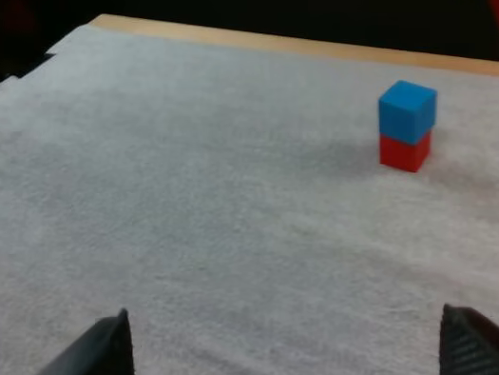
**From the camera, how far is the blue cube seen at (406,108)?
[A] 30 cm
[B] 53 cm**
[B]

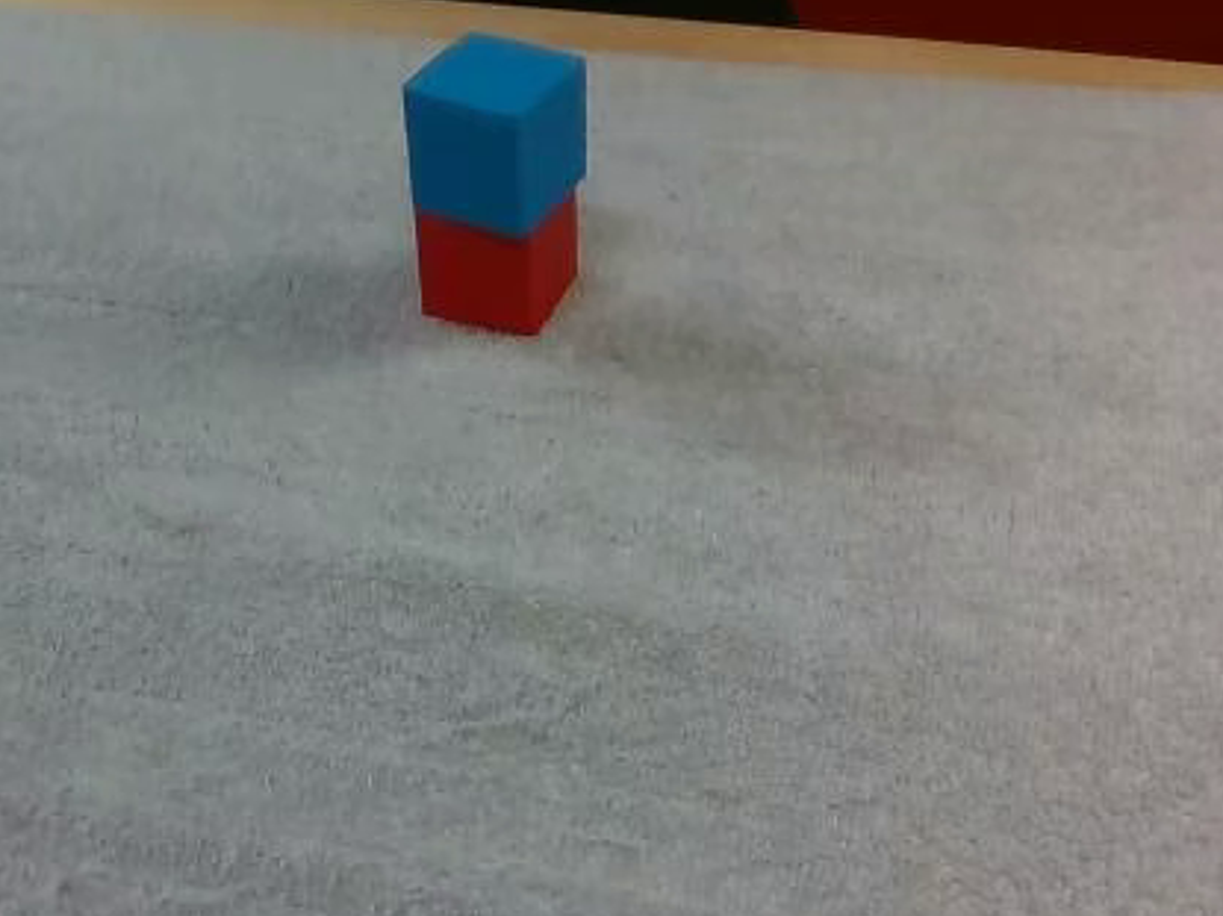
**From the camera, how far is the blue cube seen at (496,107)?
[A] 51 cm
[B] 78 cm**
[A]

